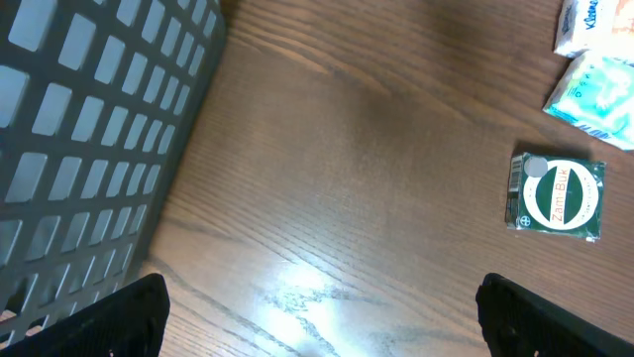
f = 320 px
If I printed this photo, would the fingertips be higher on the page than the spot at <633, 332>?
yes
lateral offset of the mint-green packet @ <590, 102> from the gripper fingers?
21.6 centimetres right
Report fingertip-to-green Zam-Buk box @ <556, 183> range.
25.2 centimetres
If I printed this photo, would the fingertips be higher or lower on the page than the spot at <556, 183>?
lower
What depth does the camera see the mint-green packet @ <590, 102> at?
25.2 centimetres
